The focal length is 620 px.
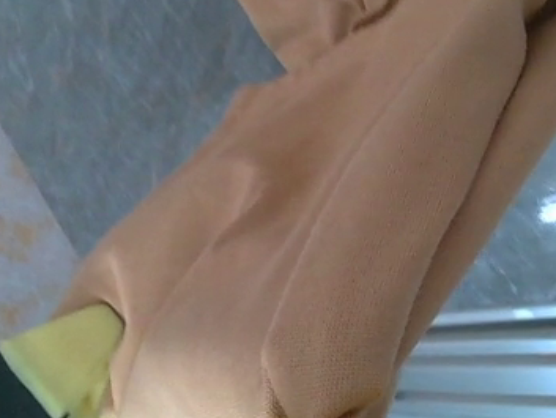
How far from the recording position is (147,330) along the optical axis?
8.20 inches

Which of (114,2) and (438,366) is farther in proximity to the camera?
(114,2)

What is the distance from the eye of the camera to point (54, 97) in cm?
57.6

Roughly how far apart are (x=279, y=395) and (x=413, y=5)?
0.653ft

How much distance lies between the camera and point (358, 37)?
29.0 cm

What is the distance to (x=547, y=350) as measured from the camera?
336 mm

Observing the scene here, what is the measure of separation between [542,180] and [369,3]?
0.389ft

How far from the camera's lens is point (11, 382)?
0.686 ft

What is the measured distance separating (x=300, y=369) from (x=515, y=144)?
8.4 centimetres

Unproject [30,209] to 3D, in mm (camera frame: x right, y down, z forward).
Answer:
(-284, 0, 729)

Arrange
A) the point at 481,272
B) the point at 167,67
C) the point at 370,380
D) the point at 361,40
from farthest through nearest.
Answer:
the point at 167,67, the point at 481,272, the point at 361,40, the point at 370,380

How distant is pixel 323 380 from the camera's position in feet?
0.31

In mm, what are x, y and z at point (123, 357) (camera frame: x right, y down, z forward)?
(-53, 51, 214)

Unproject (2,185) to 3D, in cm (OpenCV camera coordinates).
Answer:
(-31.2, -2.7, 71.9)

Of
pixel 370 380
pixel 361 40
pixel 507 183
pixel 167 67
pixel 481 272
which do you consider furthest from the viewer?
pixel 167 67

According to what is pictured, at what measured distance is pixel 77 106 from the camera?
555 millimetres

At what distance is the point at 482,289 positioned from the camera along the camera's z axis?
346mm

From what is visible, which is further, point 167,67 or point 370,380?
point 167,67

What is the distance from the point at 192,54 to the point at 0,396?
271mm

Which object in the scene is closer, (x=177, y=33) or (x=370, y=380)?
(x=370, y=380)

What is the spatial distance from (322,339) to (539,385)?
303mm

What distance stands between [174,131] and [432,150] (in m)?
0.37

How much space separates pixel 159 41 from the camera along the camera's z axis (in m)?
0.44
